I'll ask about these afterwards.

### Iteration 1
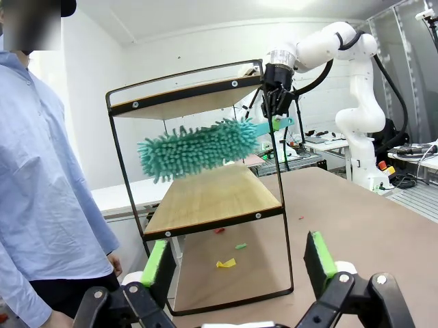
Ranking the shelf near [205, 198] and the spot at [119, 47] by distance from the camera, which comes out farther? The spot at [119, 47].

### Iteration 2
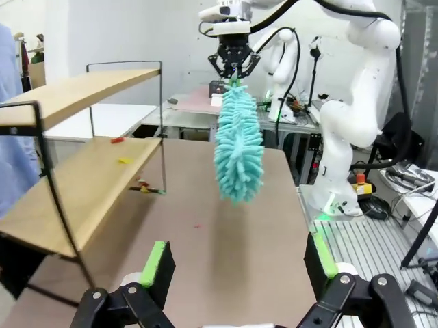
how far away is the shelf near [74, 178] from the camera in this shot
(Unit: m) Approx. 0.43 metres.
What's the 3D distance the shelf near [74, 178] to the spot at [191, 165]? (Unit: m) Approx. 0.46 metres.
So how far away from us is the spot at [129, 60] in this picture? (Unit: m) Approx. 2.63 metres.
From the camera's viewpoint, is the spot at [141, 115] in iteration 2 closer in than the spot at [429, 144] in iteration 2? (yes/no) Yes.
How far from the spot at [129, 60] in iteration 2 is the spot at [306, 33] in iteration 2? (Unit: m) Approx. 2.34 metres.
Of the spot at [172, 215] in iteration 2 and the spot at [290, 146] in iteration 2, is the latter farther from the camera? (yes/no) Yes.
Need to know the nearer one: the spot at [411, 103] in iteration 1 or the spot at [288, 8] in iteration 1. The spot at [411, 103] in iteration 1.
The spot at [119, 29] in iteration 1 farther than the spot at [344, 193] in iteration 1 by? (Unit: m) Approx. 2.12 metres.
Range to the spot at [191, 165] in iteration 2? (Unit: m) Approx. 0.85 metres.
